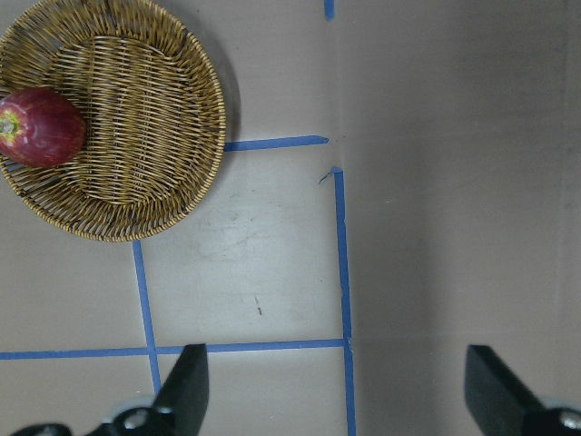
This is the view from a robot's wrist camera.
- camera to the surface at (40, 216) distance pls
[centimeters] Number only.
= 45.8
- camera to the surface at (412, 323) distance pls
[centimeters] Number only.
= 49.5
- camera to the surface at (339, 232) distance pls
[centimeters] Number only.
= 48.0
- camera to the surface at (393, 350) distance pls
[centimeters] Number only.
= 50.3
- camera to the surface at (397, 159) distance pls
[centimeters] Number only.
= 46.1
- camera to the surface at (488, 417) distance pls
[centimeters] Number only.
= 12.3
